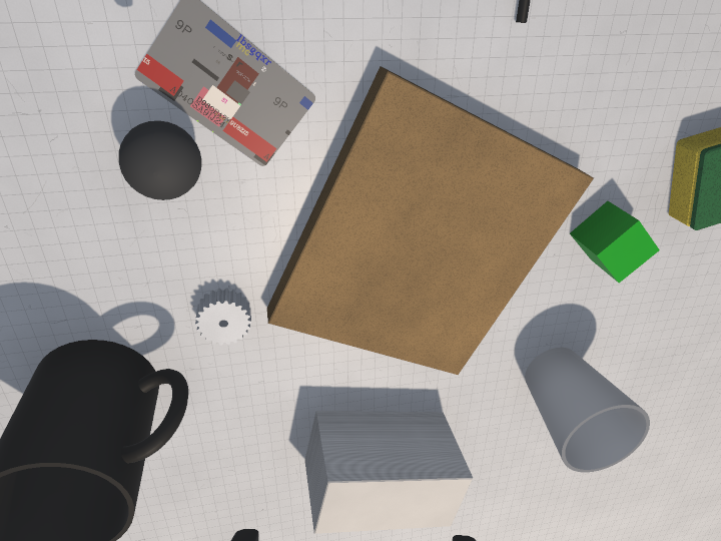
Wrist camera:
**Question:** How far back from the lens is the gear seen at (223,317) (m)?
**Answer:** Approximately 0.346 meters

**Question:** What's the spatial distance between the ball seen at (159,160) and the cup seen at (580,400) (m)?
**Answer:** Approximately 0.336 meters

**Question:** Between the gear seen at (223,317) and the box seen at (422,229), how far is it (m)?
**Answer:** Approximately 0.146 meters

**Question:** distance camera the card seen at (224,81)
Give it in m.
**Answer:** Approximately 0.287 meters

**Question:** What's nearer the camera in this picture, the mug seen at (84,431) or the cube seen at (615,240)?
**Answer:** The mug

